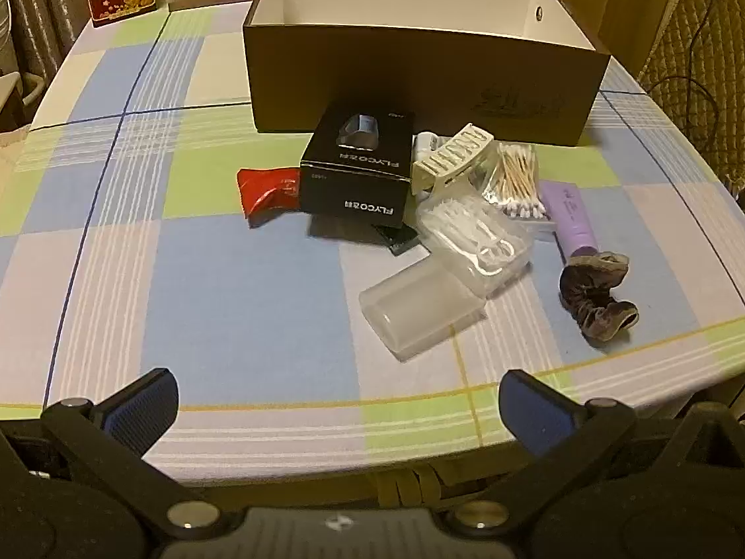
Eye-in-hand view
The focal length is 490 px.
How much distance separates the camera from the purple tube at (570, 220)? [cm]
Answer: 37.2 centimetres.
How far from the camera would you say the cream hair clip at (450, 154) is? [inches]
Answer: 15.5 inches.
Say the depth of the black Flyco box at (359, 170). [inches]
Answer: 13.5 inches.
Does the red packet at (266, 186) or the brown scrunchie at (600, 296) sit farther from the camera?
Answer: The red packet.
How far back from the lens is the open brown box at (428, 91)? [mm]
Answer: 435 millimetres.
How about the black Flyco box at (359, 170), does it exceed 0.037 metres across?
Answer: Yep.
